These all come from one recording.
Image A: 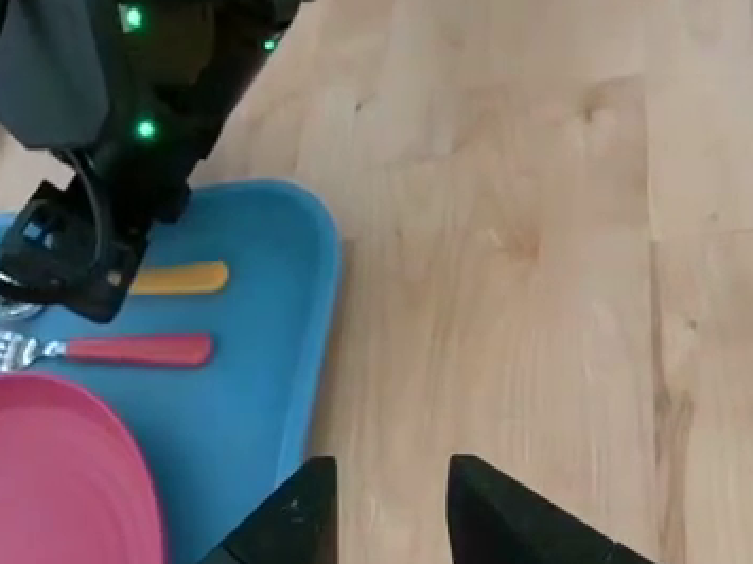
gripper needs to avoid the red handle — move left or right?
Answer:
Right
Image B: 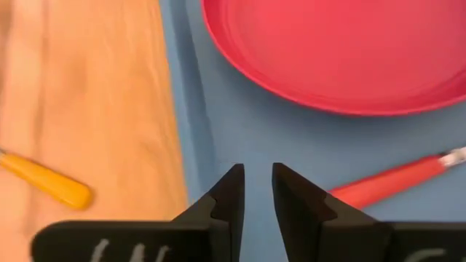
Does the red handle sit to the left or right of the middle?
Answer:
Right
